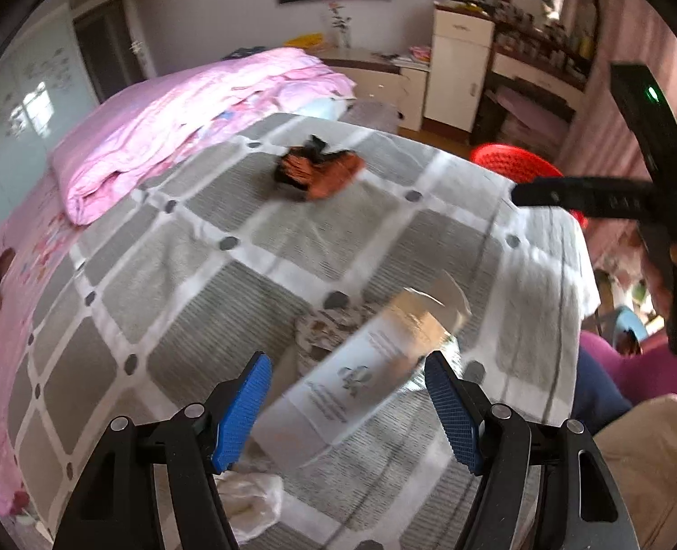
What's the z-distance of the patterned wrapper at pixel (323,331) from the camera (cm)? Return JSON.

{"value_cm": 16.3}

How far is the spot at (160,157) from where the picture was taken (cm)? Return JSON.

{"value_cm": 56.5}

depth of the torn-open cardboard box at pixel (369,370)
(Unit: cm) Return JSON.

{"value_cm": 11.8}

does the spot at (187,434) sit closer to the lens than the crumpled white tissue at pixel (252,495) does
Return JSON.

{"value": true}

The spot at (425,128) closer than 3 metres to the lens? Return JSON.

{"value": true}

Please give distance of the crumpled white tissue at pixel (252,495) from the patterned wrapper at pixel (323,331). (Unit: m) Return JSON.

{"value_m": 0.103}

